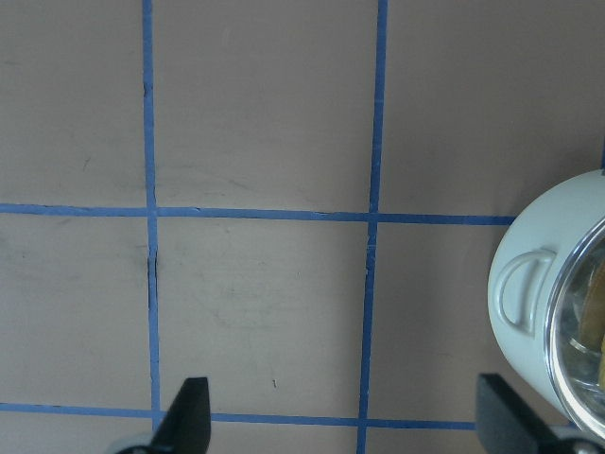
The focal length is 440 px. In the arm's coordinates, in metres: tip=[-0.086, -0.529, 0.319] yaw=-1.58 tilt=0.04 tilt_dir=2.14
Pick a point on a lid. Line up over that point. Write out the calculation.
Lid: at (568, 364)
Going straight down, the gripper lands at: (326, 244)
Gap right in the picture ≈ 0.195 m
Gap up in the picture ≈ -0.080 m
Picture right, in the arm's axes = (cos(yaw), sin(yaw)) = (cos(-1.58), sin(-1.58)) = (-0.009, -1.000)
Picture up, in the arm's axes = (-sin(yaw), cos(yaw)) = (1.000, -0.009)
Move = gap right × picture right + gap up × picture up = 0.195 × (-0.009, -1.000) + (-0.080) × (1.000, -0.009) = (-0.082, -0.194) m
Target = tip + move = (-0.086, -0.529) + (-0.082, -0.194) = (-0.168, -0.723) m
Length of the move = √((-0.082)² + (-0.194)²) = 0.211 m
Lined up before moving (within 0.02 m)? 0.211 ≥ 0.02, so no
